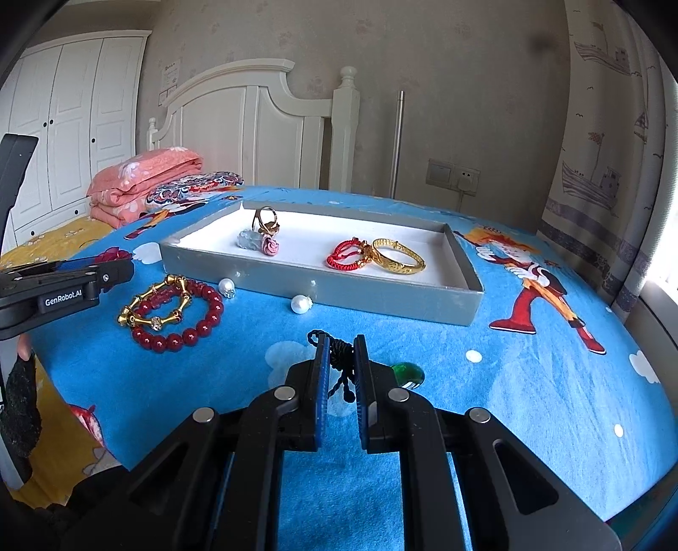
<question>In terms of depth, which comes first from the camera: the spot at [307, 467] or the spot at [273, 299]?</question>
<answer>The spot at [307, 467].</answer>
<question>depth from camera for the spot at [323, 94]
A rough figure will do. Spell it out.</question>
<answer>Eight hundred twelve millimetres.</answer>
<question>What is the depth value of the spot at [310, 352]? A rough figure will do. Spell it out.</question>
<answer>One hundred sixty-one millimetres.</answer>
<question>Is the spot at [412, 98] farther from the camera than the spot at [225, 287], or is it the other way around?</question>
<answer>The spot at [412, 98].</answer>
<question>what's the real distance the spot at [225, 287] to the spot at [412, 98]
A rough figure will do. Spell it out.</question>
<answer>Eight hundred fifty-nine millimetres.</answer>
